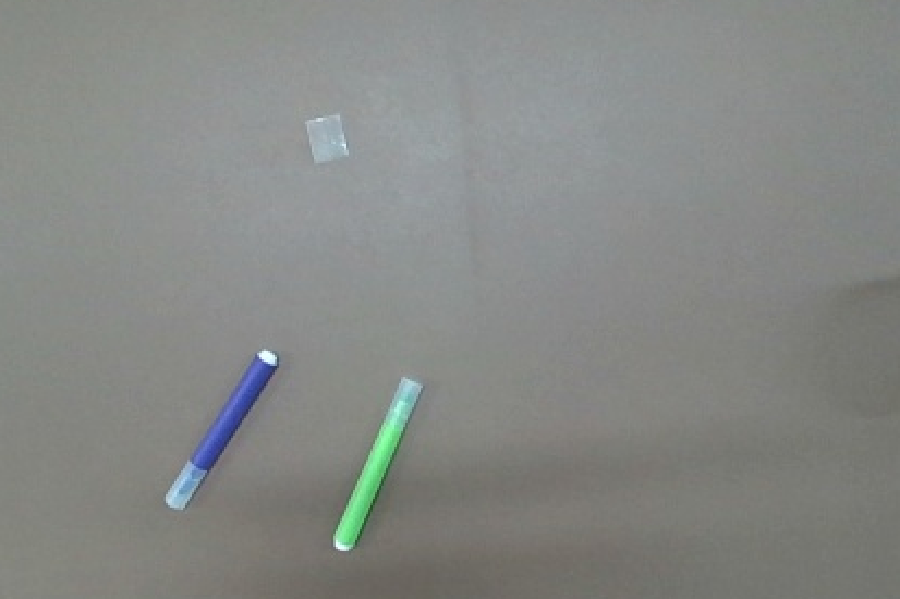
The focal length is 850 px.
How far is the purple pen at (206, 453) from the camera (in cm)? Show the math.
Actual span ≈ 13.5 cm
Opposite edges: (172, 508), (271, 352)
Apparent span = √((271 - 172)² + (508 - 352)²) = 185 px
Distance from the camera = focal length × actual span / apparent span = 850 × 13.5 / 185 = 62.0 cm
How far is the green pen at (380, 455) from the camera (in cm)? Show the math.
Actual span ≈ 13.2 cm
Opposite edges: (339, 550), (413, 380)
Apparent span = √((413 - 339)² + (550 - 380)²) = 185 px
Distance from the camera = focal length × actual span / apparent span = 850 × 13.2 / 185 = 60.6 cm
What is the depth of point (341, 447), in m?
0.600
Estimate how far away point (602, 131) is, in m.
0.569
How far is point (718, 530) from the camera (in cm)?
59.5
